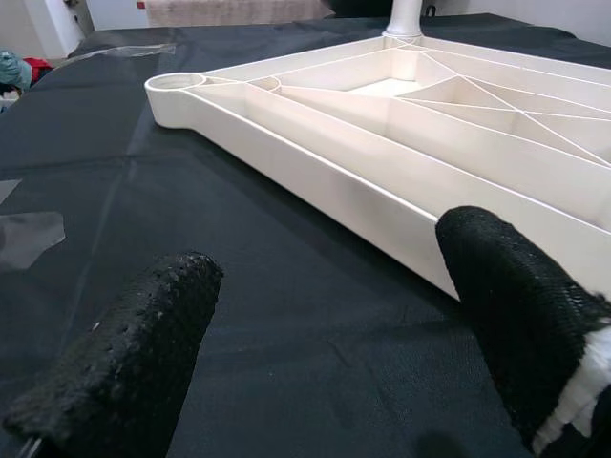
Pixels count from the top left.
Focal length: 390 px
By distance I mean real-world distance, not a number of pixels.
Distance of point x=286, y=99 relative to point x=166, y=421? -> approx. 27.3 centimeters
How far from the camera would you say point x=363, y=69 is? -> approx. 40.0 centimeters
i need the depth for point x=157, y=385 -> approx. 6.6 centimeters
